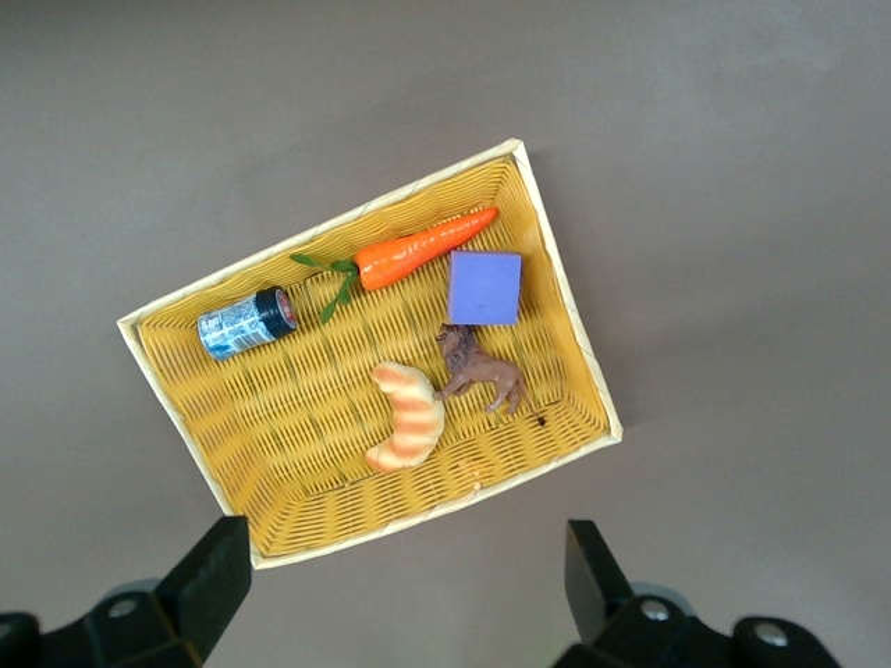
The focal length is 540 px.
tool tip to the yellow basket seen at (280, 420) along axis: 15 in
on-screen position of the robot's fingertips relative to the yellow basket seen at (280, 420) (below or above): below
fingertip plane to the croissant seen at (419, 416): 14 in
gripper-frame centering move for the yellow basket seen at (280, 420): 6 in to the left; 3 in down
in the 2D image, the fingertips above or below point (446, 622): above
